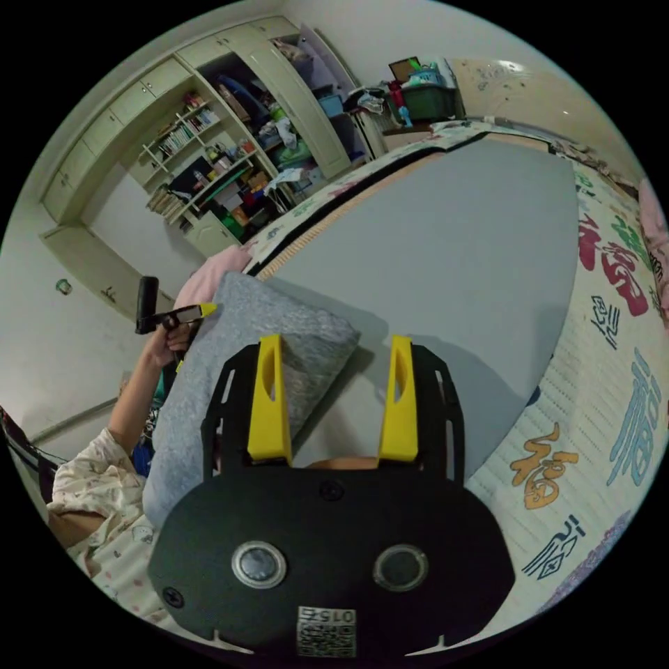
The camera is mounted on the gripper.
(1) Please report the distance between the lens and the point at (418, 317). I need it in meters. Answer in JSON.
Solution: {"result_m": 0.278}
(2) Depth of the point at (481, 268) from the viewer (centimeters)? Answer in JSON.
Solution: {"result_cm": 26.2}
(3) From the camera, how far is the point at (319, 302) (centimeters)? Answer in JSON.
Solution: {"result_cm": 38.5}
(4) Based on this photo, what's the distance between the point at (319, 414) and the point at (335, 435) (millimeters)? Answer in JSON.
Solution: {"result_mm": 39}
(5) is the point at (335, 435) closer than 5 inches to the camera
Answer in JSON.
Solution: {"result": false}
